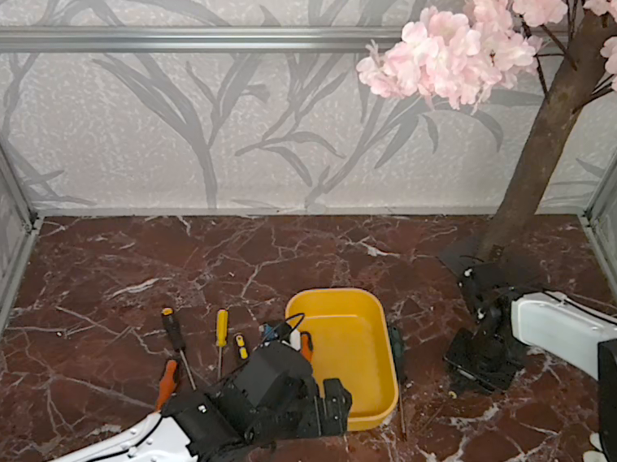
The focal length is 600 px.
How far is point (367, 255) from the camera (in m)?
1.167
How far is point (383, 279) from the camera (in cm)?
112.9
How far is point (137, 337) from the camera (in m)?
1.042
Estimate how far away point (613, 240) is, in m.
1.230
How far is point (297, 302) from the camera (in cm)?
101.7
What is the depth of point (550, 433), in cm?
93.0
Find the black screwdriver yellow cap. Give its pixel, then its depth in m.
(168, 317), 1.047 m
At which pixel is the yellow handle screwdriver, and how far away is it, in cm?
(222, 321), 104.8 cm
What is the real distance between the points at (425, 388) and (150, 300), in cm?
50.8
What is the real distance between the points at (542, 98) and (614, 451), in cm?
53.9
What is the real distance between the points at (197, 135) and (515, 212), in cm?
58.8
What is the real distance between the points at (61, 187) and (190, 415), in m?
0.789
